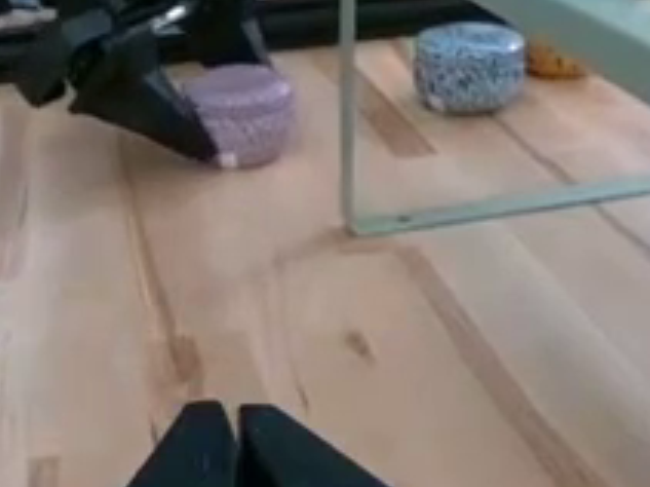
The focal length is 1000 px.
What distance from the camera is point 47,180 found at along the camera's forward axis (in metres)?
0.523

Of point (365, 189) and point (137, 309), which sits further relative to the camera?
point (365, 189)

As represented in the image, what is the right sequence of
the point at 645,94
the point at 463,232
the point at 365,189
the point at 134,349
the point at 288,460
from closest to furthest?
the point at 288,460
the point at 645,94
the point at 134,349
the point at 463,232
the point at 365,189

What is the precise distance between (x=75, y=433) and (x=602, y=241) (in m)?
0.248

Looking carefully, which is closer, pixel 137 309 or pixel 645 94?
pixel 645 94

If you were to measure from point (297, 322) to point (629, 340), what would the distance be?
123mm

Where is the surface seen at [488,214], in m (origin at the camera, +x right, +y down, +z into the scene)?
(0.073, -0.013, 0.484)

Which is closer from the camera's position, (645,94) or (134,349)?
(645,94)

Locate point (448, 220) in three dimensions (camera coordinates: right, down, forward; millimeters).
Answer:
(54, -10, 478)

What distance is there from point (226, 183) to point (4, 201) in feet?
0.377

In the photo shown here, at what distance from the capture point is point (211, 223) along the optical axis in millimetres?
479

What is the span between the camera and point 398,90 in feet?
2.063

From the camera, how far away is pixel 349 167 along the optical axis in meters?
0.452

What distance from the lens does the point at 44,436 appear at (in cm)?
33.8

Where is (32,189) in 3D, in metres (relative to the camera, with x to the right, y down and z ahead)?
(-0.154, -0.029, 0.512)

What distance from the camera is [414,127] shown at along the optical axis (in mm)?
579

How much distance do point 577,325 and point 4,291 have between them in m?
0.235

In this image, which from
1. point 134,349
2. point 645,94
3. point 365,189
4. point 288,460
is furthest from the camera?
point 365,189

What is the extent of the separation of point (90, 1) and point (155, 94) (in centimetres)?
5.7

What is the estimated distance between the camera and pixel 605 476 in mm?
327

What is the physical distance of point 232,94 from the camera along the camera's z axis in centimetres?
52.3

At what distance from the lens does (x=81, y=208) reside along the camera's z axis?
493 mm

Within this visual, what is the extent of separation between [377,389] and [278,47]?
393 mm
